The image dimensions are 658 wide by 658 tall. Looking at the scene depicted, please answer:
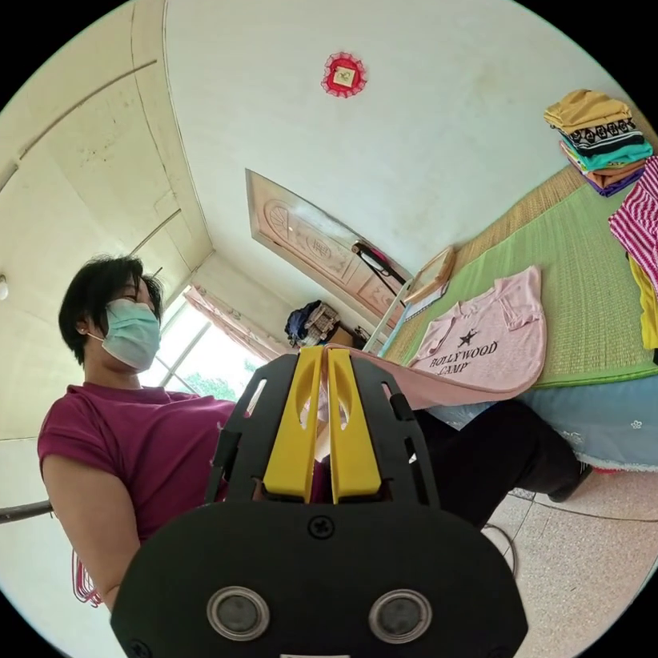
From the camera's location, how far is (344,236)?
6.172 feet

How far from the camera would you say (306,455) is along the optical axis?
63 millimetres

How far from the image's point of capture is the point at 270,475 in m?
0.057

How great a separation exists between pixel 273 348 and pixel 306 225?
6.144ft

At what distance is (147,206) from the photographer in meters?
1.766

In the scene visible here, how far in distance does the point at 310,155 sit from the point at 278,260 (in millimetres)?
1538

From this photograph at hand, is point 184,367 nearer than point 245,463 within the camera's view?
No

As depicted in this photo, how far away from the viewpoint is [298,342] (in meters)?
2.988

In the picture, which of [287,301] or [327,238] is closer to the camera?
[327,238]

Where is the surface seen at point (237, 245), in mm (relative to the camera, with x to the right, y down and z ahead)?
(-1288, -1214, 2960)

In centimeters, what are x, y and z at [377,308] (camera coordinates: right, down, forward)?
(54.7, -23.5, 252.8)

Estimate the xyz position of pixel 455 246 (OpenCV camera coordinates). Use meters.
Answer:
(0.821, -0.548, 1.296)

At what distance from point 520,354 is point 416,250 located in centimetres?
127.9

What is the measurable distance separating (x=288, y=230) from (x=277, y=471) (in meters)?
2.455

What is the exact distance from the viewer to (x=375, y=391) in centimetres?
8.9

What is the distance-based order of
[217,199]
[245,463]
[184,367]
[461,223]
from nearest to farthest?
[245,463]
[461,223]
[217,199]
[184,367]

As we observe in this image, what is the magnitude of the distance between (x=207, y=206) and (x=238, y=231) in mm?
565

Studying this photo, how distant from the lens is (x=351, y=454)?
0.212 ft

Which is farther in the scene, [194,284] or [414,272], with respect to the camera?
[194,284]

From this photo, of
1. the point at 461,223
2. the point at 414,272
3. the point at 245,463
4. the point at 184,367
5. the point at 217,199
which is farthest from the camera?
the point at 184,367

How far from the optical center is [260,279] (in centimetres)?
347.9

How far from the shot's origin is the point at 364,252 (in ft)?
5.789

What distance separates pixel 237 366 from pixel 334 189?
286.5cm
